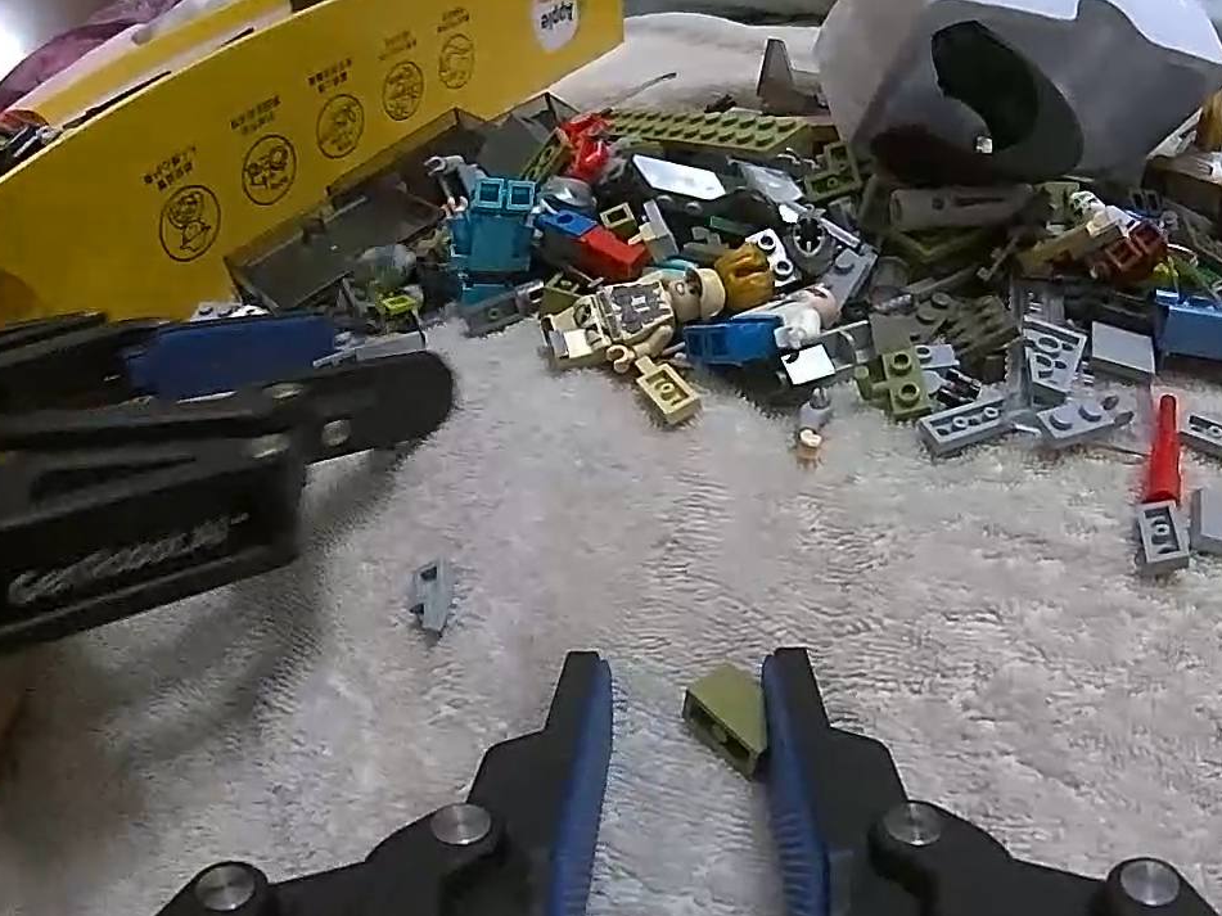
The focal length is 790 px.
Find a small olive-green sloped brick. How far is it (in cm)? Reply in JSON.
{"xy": [729, 720], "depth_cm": 11.0}
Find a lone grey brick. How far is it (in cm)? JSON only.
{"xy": [433, 594], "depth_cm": 13.6}
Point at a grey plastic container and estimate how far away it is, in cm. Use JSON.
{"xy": [1010, 44], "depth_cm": 16.1}
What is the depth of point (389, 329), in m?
0.205
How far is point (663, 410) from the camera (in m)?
0.163
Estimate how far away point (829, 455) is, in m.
0.152
